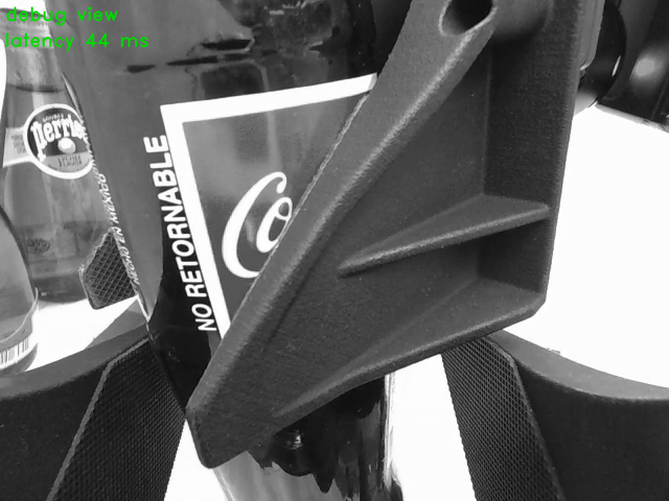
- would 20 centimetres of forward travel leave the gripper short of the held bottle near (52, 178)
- no
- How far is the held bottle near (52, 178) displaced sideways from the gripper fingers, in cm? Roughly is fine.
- left: 17 centimetres
